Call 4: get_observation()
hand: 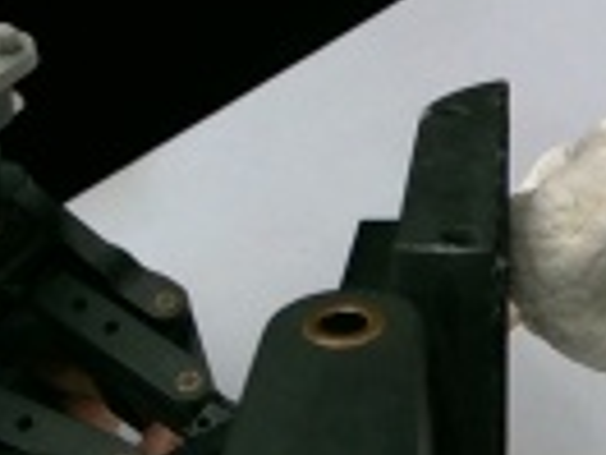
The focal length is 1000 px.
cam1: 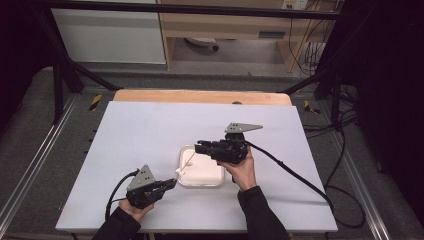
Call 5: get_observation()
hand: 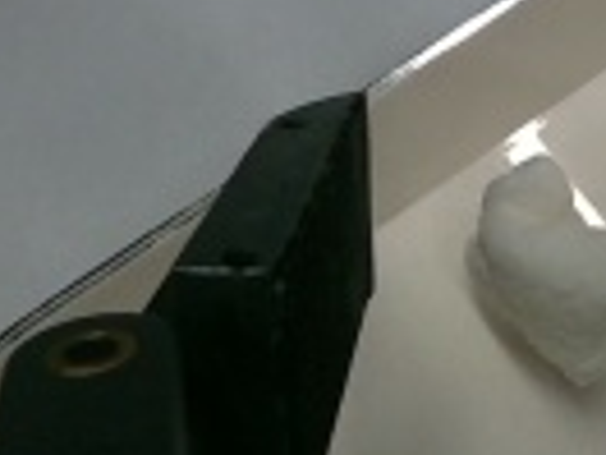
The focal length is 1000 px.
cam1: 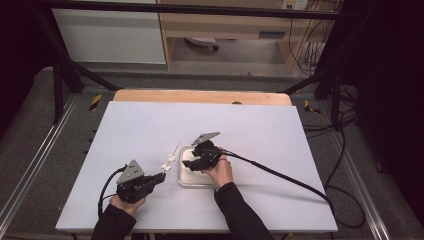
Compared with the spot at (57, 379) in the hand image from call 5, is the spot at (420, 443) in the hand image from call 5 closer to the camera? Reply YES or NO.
NO
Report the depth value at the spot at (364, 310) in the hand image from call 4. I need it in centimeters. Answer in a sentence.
From the look of it, the spot at (364, 310) in the hand image from call 4 is 7.4 cm from the camera.
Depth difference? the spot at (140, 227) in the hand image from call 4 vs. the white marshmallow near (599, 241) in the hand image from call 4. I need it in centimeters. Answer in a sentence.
With the white marshmallow near (599, 241) in the hand image from call 4 set to zero depth, the spot at (140, 227) in the hand image from call 4 sits at 39.3 cm.
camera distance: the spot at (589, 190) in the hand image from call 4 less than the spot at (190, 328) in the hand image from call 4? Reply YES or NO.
YES
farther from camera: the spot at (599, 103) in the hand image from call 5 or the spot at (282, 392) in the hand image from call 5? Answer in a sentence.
Of the two, the spot at (599, 103) in the hand image from call 5 and the spot at (282, 392) in the hand image from call 5, the farther is the spot at (599, 103) in the hand image from call 5.
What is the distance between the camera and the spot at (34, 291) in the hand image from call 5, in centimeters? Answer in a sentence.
The camera is separated from the spot at (34, 291) in the hand image from call 5 by 15.0 cm.
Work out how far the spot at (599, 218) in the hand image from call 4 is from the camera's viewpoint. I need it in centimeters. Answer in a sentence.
The distance between the lens and the spot at (599, 218) in the hand image from call 4 is 9.1 cm.
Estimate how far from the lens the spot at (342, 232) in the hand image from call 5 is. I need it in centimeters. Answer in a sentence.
The distance from the camera to the spot at (342, 232) in the hand image from call 5 is 8.9 cm.
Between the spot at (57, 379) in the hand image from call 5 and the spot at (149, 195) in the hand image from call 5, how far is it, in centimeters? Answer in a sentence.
A straight line from the spot at (149, 195) in the hand image from call 5 to the spot at (57, 379) in the hand image from call 5 would be 8.5 cm long.
